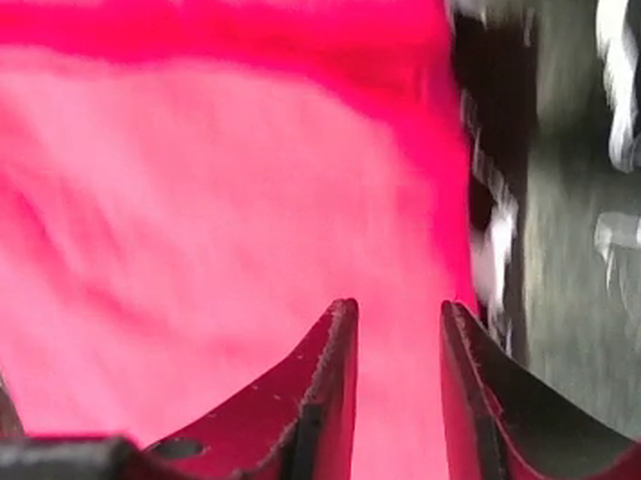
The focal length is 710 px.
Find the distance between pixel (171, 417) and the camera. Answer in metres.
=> 0.266 metres.
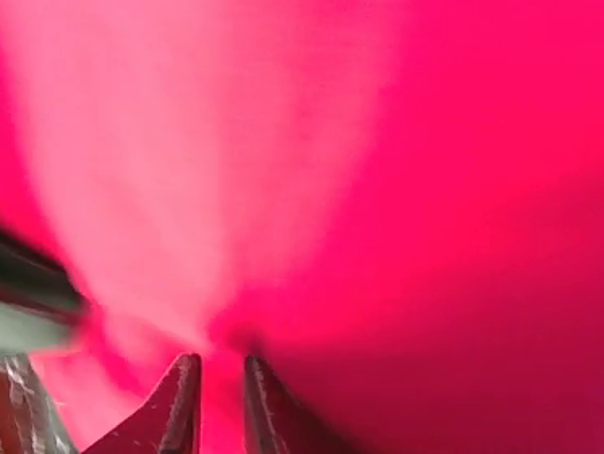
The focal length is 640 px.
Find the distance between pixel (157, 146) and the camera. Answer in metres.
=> 0.149 metres.
